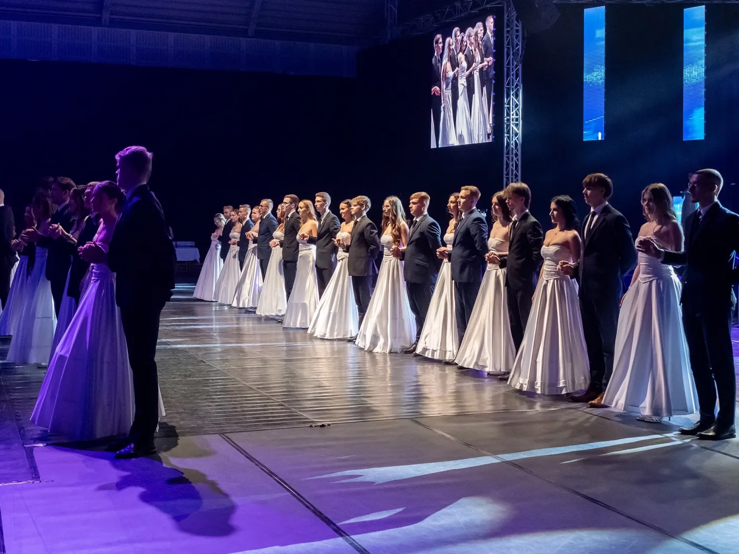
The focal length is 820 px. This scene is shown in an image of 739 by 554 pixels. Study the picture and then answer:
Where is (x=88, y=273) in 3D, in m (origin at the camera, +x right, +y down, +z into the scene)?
(-1.73, -0.02, 5.02)

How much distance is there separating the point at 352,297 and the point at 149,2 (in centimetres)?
1147

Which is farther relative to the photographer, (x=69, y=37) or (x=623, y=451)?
(x=69, y=37)

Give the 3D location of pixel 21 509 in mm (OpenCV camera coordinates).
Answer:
(-1375, 919, 3223)

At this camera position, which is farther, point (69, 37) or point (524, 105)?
point (69, 37)

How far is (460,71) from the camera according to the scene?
49.5ft

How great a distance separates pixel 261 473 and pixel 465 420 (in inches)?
62.5

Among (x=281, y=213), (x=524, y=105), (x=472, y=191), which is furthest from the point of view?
(x=524, y=105)

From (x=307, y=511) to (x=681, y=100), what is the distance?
1217cm

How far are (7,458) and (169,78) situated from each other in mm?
15368

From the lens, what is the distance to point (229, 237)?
1440cm

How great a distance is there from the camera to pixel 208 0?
18.0m

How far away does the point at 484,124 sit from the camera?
14.5 m

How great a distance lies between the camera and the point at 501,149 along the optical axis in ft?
47.0

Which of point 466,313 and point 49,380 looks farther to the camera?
point 466,313

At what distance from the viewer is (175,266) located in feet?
13.8

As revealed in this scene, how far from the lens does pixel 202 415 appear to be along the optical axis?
508 cm

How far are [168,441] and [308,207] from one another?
21.5ft

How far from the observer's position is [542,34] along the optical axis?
14.4 m

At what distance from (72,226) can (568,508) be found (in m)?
4.75

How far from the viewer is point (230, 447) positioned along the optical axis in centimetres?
429

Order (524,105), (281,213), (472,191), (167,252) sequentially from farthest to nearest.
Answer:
(524,105), (281,213), (472,191), (167,252)

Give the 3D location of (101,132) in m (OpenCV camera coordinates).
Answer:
(-5.82, -3.14, 17.78)
